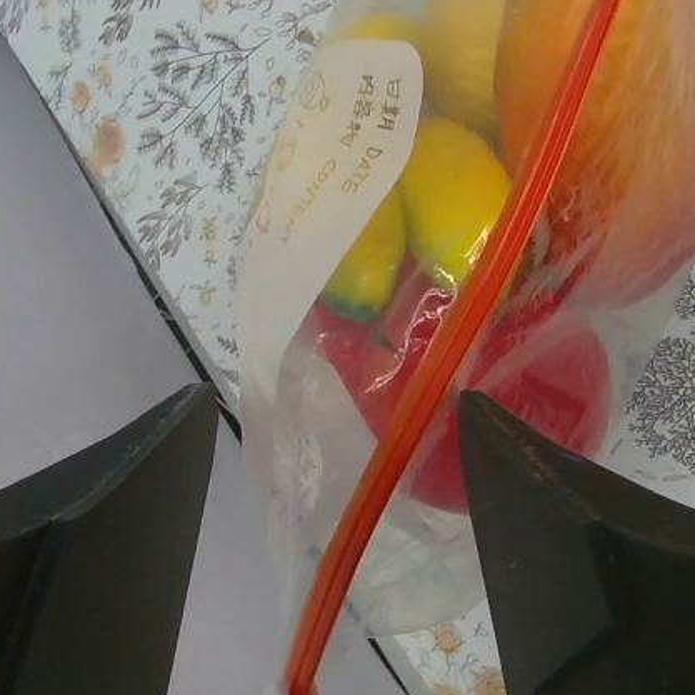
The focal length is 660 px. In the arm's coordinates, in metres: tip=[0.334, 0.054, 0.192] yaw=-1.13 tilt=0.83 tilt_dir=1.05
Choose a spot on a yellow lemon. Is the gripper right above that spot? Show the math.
Yellow lemon: at (359, 289)
Spot straight below the gripper: (546, 285)
Gap right in the image ≈ -0.006 m
Gap up in the image ≈ 0.022 m
Image right, in the arm's axes = (cos(yaw), sin(yaw)) = (cos(-1.13), sin(-1.13)) = (0.427, -0.904)
Image up, in the arm's axes = (-sin(yaw), cos(yaw)) = (0.904, 0.427)
Move = gap right * image right + gap up * image up = -0.006 * (0.427, -0.904) + 0.022 * (0.904, 0.427) = (0.017, 0.015) m
Target = tip + move = (0.334, 0.054) + (0.017, 0.015) = (0.351, 0.069) m
Distance to move = sqrt(0.017^2 + 0.015^2) = 0.023 m
Lined up (within 0.02 m)? 0.023 >= 0.02, so no
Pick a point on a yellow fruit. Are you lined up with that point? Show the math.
Yellow fruit: at (470, 85)
Spot straight below the gripper: (546, 285)
Gap right in the image ≈ 0.007 m, after correcting for the viewing angle (in raw pixels, the point is left of the landing spot)
Gap up in the image ≈ 0.073 m
Image right, in the arm's axes = (cos(yaw), sin(yaw)) = (cos(-1.13), sin(-1.13)) = (0.427, -0.904)
Image up, in the arm's axes = (-sin(yaw), cos(yaw)) = (0.904, 0.427)
Move = gap right * image right + gap up * image up = 0.007 * (0.427, -0.904) + 0.073 * (0.904, 0.427) = (0.069, 0.025) m
Target = tip + move = (0.334, 0.054) + (0.069, 0.025) = (0.403, 0.079) m
Distance to move = sqrt(0.069^2 + 0.025^2) = 0.073 m
Lined up (within 0.02 m)? 0.073 >= 0.02, so no
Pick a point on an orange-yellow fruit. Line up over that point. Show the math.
Orange-yellow fruit: at (625, 135)
Spot straight below the gripper: (546, 285)
Gap right in the image ≈ 0.046 m
Gap up in the image ≈ 0.059 m
Image right, in the arm's axes = (cos(yaw), sin(yaw)) = (cos(-1.13), sin(-1.13)) = (0.427, -0.904)
Image up, in the arm's axes = (-sin(yaw), cos(yaw)) = (0.904, 0.427)
Move = gap right * image right + gap up * image up = 0.046 * (0.427, -0.904) + 0.059 * (0.904, 0.427) = (0.073, -0.016) m
Target = tip + move = (0.334, 0.054) + (0.073, -0.016) = (0.407, 0.038) m
Distance to move = sqrt(0.073^2 + (-0.016)^2) = 0.075 m
Lined up before the move (within 0.02 m)? 0.075 >= 0.02, so no
